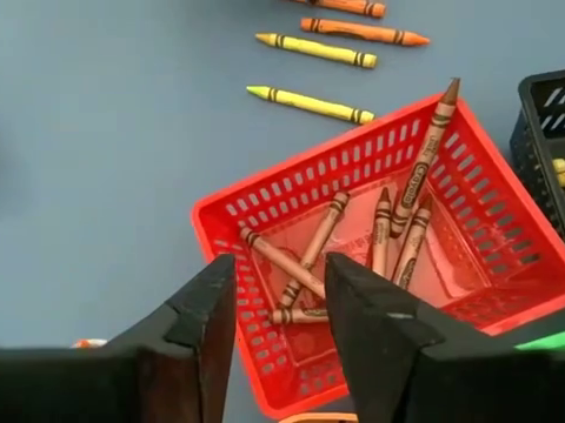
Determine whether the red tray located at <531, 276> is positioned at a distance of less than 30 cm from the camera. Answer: Yes
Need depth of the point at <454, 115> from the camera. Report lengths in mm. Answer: Its depth is about 204 mm.
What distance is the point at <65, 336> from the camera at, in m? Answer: 0.250 m.
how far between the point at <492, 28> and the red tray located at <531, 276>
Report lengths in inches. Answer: Around 7.0 in.
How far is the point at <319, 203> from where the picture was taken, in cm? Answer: The point at <319, 203> sits about 24.9 cm away.
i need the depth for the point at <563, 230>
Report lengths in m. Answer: Roughly 0.189 m from the viewpoint.
